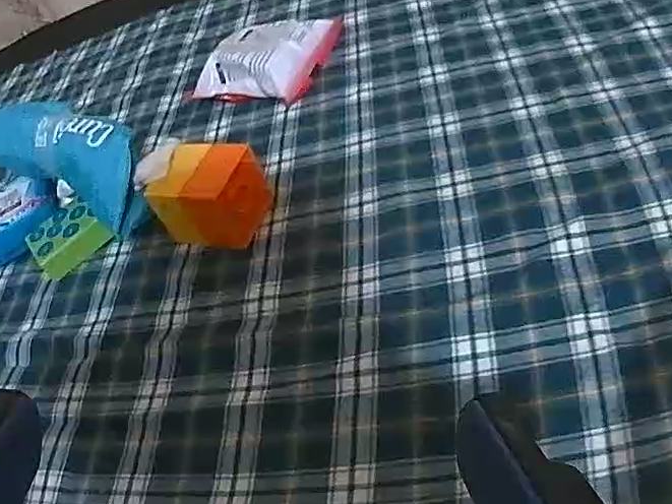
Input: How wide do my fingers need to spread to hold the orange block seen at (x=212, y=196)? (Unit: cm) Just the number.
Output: 5
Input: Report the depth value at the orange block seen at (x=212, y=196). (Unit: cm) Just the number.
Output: 24
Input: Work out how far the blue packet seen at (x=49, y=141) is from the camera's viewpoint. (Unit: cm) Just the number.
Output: 28
